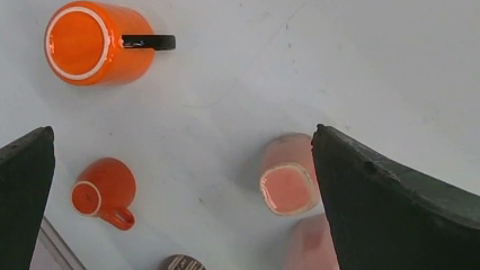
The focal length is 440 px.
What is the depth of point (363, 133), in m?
0.418
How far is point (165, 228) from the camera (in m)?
0.489
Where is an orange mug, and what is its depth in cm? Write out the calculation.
Pixel: (98, 43)
Opposite edges: (45, 43), (175, 43)
Span in the image = 175 - 45 = 130 px
Real span ≈ 12.7 cm
Depth = focal length * real span / span in the image = 440 * 12.7 / 130 = 43.0 cm
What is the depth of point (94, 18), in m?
0.412
